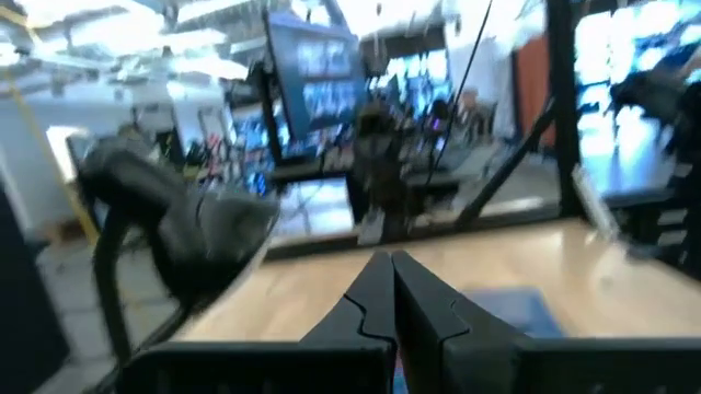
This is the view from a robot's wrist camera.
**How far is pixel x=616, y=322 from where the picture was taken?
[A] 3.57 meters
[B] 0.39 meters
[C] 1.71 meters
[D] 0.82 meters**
B

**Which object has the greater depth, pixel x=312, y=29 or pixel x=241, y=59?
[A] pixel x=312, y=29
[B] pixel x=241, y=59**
B

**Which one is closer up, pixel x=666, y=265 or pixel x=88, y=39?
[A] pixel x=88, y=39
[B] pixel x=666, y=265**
B

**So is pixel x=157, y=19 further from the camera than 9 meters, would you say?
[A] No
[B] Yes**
A

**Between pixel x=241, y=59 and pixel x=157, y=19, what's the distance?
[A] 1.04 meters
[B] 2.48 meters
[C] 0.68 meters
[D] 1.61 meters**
A

